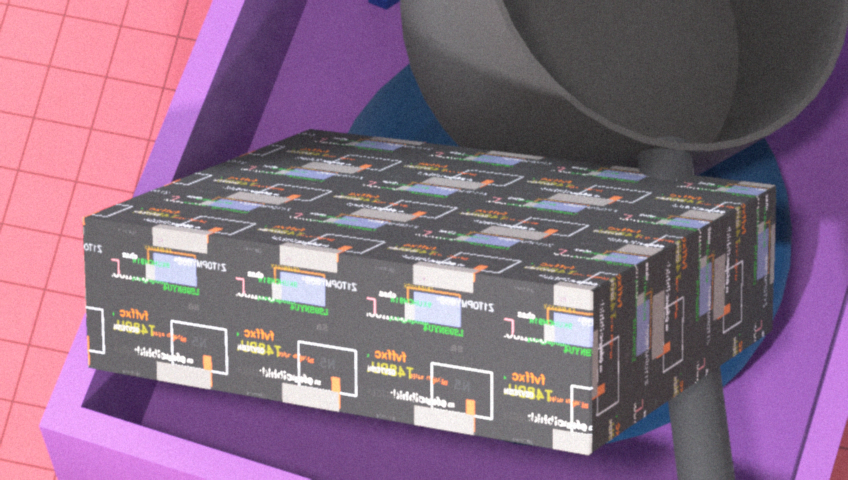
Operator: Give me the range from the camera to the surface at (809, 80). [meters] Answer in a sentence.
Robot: The surface at (809, 80) lies at roughly 1.226 metres from the camera.
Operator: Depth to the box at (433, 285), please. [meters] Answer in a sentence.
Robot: The distance between the camera and the box at (433, 285) comes out to 1.050 metres.
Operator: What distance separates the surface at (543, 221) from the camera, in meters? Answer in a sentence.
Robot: Along the camera's viewing axis, the surface at (543, 221) is 1.110 metres out.
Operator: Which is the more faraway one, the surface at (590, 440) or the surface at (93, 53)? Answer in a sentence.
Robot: Between the surface at (590, 440) and the surface at (93, 53), the object deeper in the scene is the surface at (93, 53).
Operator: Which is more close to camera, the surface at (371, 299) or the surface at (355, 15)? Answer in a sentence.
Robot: From the camera's viewpoint, the closer of the surface at (371, 299) and the surface at (355, 15) is the surface at (371, 299).
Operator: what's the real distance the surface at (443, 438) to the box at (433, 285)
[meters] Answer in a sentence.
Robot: Between the surface at (443, 438) and the box at (433, 285), the distance is 0.226 metres.
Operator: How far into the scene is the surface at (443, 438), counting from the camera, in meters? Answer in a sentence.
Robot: The estimated depth of the surface at (443, 438) from the camera is 1.265 metres.
